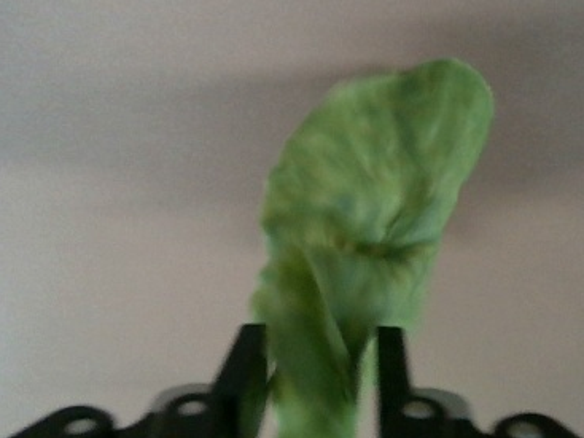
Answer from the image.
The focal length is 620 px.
In the photo, does the leaf near (358, 236) appear to the left of the hand? no
